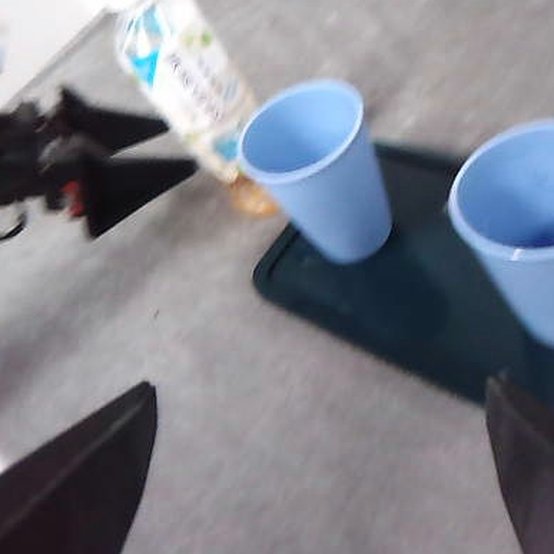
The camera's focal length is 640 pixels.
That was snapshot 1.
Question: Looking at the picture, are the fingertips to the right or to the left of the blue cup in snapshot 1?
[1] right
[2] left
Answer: [2]

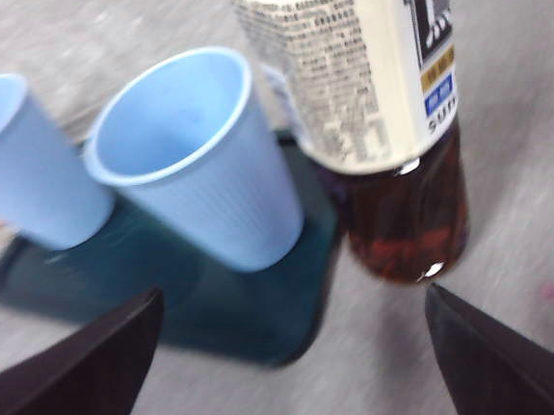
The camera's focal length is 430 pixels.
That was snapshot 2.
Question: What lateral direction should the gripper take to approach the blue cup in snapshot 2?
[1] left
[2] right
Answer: [1]

